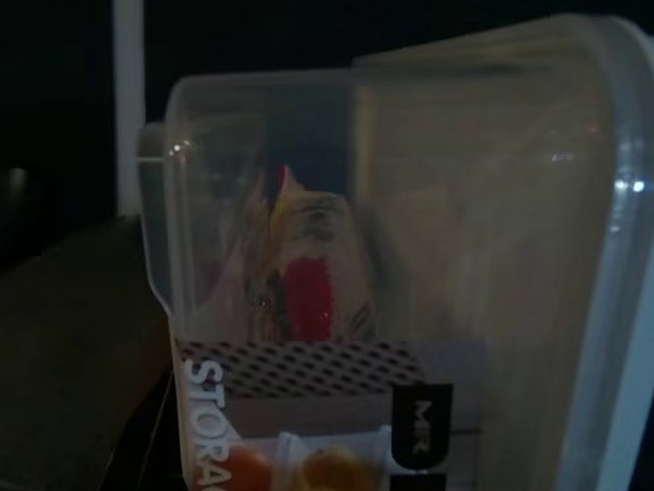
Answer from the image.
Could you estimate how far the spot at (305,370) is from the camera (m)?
I'd estimate 0.063 meters.
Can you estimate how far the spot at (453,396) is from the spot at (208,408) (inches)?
Looks like 1.2 inches.
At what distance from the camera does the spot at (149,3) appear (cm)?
Roughly 62.2 centimeters from the viewpoint.
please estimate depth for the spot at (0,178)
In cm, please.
That's 61.7 centimeters.
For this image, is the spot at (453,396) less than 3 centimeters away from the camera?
No.
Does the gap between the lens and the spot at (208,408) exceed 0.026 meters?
Yes.
